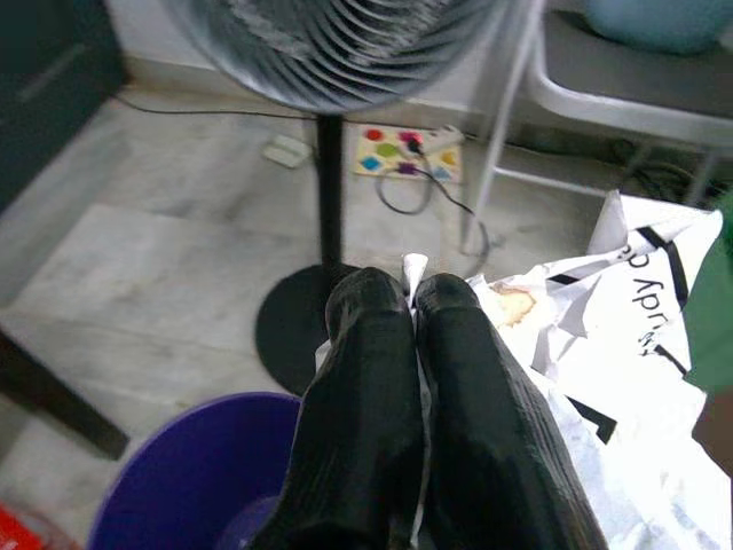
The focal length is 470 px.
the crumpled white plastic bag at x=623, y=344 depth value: 116 millimetres
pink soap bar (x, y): Pink soap bar not visible
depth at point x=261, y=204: 1039 millimetres
